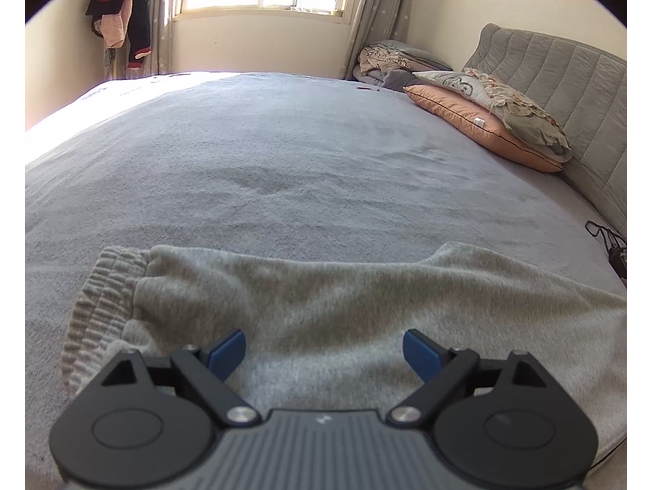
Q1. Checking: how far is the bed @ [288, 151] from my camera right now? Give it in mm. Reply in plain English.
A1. From the look of it, the bed @ [288, 151] is 415 mm from the camera.

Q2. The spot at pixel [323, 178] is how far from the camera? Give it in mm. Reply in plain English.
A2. The range from the camera to the spot at pixel [323, 178] is 362 mm.

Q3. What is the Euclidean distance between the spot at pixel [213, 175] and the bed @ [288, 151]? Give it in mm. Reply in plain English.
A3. The estimated distance from the bed @ [288, 151] to the spot at pixel [213, 175] is 140 mm.

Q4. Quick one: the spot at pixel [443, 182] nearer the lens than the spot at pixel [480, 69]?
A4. Yes.

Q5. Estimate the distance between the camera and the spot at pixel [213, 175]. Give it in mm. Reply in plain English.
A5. The depth of the spot at pixel [213, 175] is 326 mm.

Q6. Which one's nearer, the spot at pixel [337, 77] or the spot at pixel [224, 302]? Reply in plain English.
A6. Looking at the spot at pixel [337, 77] and the spot at pixel [224, 302], the camera sits closer to the spot at pixel [224, 302].

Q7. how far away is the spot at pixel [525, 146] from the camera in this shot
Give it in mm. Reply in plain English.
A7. Looking through the camera, the spot at pixel [525, 146] is about 636 mm away.

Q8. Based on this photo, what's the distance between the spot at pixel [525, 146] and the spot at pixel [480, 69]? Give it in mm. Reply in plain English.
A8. The straight-line distance between the spot at pixel [525, 146] and the spot at pixel [480, 69] is 879 mm.

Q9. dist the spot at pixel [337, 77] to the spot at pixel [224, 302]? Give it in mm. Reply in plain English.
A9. The distance from the spot at pixel [337, 77] to the spot at pixel [224, 302] is 2435 mm.

